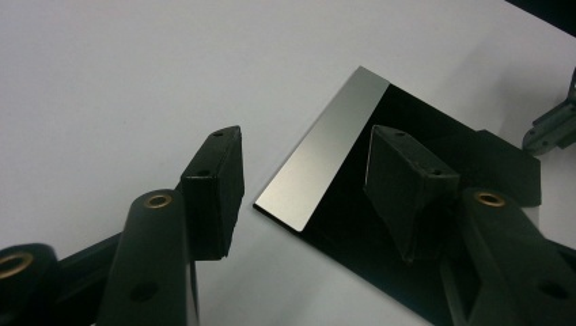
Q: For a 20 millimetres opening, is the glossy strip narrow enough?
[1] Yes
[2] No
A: 2
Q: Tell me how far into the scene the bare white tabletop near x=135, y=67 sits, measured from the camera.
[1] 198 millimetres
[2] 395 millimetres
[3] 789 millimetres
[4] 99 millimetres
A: 1
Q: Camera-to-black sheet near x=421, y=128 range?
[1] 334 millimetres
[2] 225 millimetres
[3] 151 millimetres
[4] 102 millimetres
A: 2
